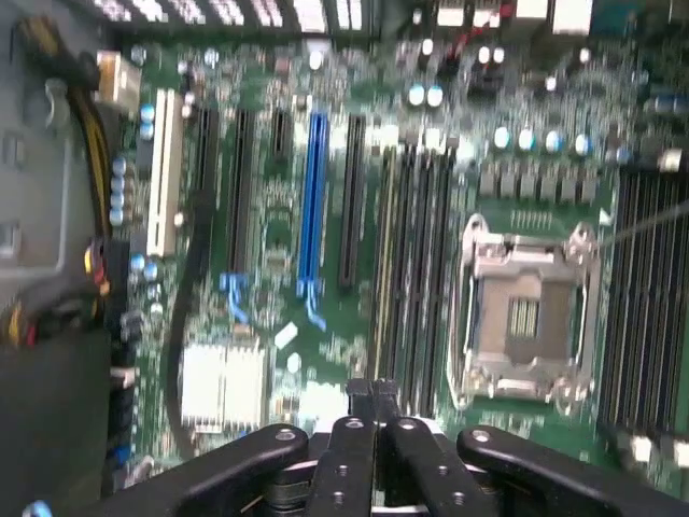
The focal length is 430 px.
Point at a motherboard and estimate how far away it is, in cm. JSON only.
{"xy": [401, 205], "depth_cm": 22.8}
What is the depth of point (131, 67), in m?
0.238
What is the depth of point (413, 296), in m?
0.229
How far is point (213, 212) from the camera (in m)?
0.224
